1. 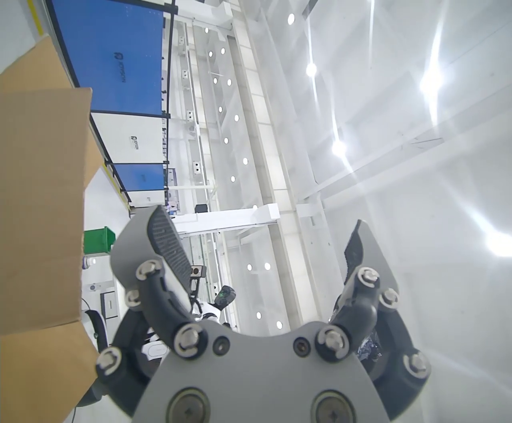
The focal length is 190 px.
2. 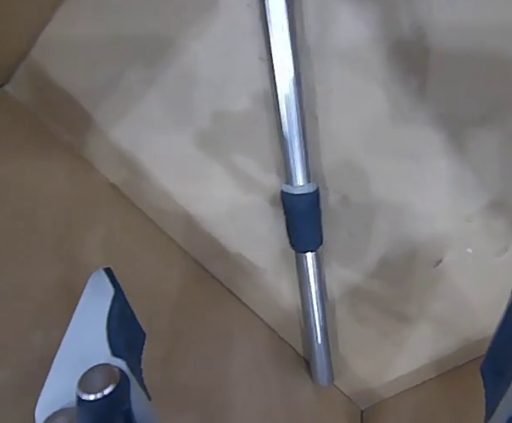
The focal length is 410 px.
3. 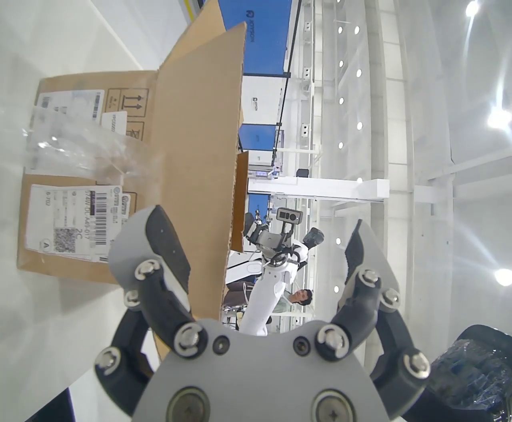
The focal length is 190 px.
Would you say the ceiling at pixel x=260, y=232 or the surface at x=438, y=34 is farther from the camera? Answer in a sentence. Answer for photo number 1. It would be the ceiling at pixel x=260, y=232.
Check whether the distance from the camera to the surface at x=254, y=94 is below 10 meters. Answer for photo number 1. yep
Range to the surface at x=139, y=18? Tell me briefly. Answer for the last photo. Maybe 1.17 meters.
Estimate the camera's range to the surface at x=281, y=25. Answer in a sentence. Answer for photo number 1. The depth is 5.49 meters.
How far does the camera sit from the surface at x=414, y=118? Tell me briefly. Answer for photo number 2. Roughly 0.18 meters from the viewpoint.
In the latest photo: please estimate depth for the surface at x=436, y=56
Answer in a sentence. It's about 3.79 meters away.
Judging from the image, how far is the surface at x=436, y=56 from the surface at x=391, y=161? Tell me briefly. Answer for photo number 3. Approximately 2.50 meters.
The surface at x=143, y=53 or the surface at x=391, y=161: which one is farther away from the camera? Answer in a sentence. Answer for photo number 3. The more distant is the surface at x=391, y=161.
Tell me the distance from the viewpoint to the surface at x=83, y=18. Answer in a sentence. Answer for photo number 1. The depth is 1.50 meters.
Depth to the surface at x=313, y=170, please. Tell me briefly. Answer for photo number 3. Looks like 6.74 meters.
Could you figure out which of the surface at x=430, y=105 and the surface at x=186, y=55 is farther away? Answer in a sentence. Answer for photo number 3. The more distant is the surface at x=430, y=105.
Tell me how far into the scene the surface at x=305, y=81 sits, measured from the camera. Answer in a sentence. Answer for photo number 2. The camera is 0.19 meters from the surface at x=305, y=81.
